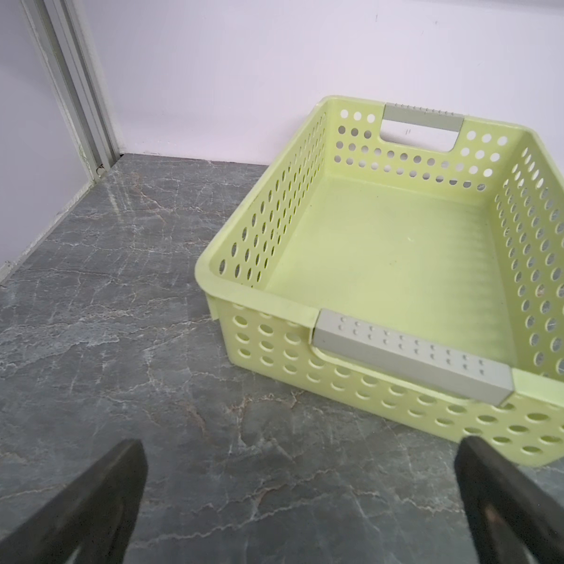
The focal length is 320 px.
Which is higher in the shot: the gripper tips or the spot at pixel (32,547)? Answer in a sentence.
The gripper tips are higher in the shot.
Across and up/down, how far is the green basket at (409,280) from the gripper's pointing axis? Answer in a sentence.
To center the green basket at (409,280) on the tool axis, the gripper moves 101 mm to the right and 37 mm down.
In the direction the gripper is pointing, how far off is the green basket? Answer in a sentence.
Counting only the direction the gripper points, the green basket is ahead of the jaw tips by 180 mm.
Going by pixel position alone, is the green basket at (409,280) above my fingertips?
Yes.
